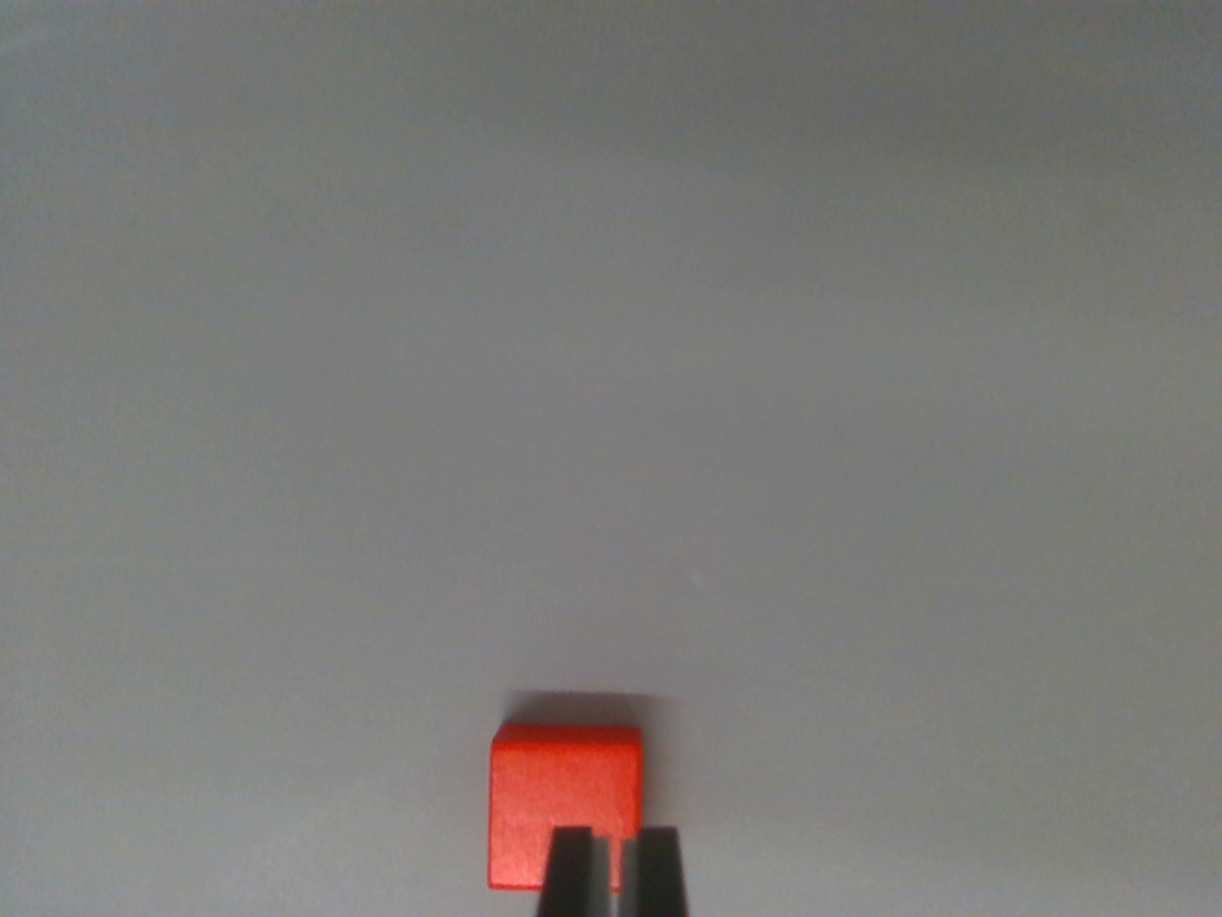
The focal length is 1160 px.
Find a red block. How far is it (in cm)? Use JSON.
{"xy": [554, 774], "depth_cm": 33.9}
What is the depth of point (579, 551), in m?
0.36
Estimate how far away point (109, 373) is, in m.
0.36
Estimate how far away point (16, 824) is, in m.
0.37
